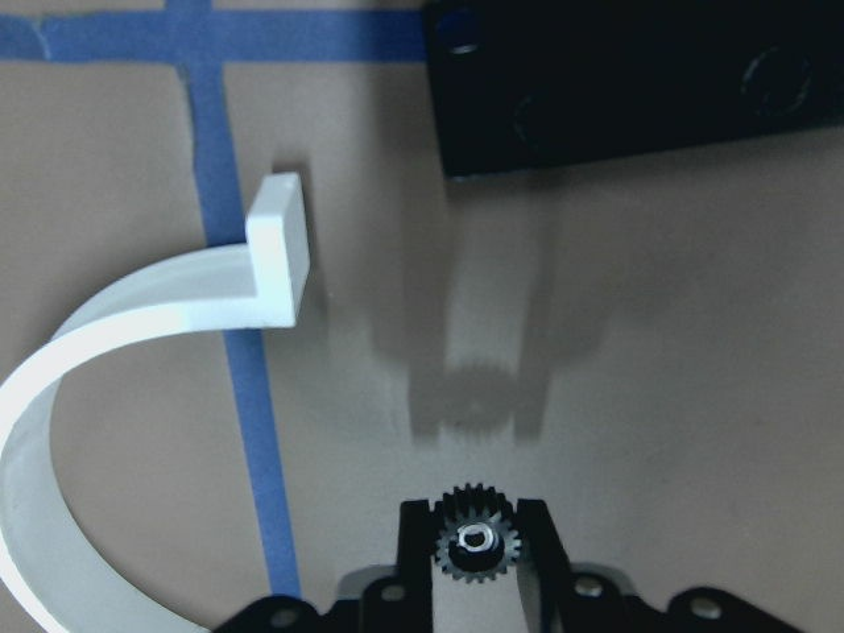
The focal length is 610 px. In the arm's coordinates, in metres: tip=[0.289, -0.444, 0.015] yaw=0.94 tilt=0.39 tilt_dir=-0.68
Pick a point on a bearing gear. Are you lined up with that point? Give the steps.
Bearing gear: pixel (472, 543)
Spot straight below the gripper: (472, 537)
Offset right in the image ≈ 0.000 m
Offset up in the image ≈ 0.004 m
Image right, in the arm's axes = (cos(yaw), sin(yaw)) = (cos(0.94), sin(0.94)) = (0.590, 0.808)
Image up, in the arm's axes = (-sin(yaw), cos(yaw)) = (-0.808, 0.590)
Move = offset right · image right + offset up · image up = 0.000 · (0.590, 0.808) + 0.004 · (-0.808, 0.590) = (-0.003, 0.002) m
Target = tip + move = (0.289, -0.444) + (-0.003, 0.002) = (0.286, -0.442) m
Distance to move = √((-0.003)² + 0.002²) = 0.004 m
Lined up (within 0.02 m)? 0.004 < 0.02, so yes
